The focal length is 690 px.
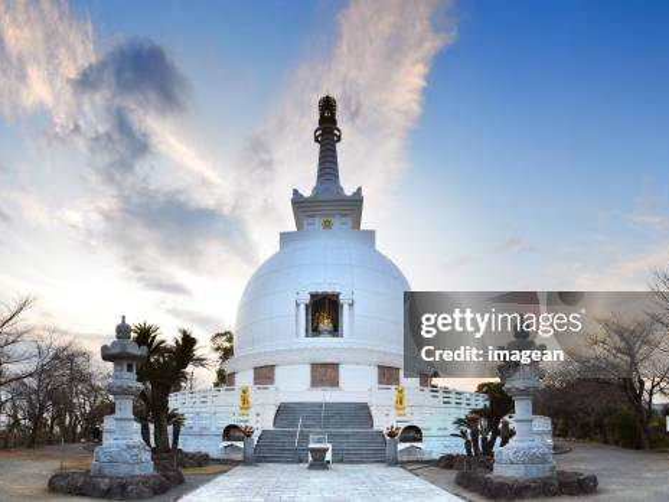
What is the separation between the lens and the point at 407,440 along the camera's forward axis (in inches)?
1294

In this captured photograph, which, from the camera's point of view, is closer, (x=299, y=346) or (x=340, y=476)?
(x=340, y=476)

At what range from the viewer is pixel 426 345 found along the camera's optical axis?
4591cm

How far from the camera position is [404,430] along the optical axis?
33585 millimetres

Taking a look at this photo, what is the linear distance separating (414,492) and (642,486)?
6.12 m

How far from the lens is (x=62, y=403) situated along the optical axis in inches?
1752

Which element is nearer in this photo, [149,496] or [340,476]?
[149,496]

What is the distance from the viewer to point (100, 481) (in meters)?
17.0

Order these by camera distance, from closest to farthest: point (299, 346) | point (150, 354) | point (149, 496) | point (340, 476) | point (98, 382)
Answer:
1. point (149, 496)
2. point (340, 476)
3. point (150, 354)
4. point (299, 346)
5. point (98, 382)

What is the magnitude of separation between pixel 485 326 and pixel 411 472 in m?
18.7

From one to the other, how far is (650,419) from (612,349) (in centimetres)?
494

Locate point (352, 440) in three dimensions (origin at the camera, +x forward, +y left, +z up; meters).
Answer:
(30.37, -0.79, -8.38)

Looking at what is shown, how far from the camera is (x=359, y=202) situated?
5041 cm

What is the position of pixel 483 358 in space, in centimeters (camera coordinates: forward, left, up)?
(4374, -947, -682)

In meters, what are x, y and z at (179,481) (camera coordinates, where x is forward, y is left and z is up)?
(19.61, 4.44, -6.59)

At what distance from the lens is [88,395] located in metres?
52.6

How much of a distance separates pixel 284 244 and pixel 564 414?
23.2 m

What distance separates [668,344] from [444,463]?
15965 mm

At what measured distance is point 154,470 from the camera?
2014 centimetres

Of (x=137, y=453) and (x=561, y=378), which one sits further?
(x=561, y=378)

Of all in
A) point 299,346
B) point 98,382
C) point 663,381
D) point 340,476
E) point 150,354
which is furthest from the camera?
point 98,382

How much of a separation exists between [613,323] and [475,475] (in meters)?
22.1

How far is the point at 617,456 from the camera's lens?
30.5 meters
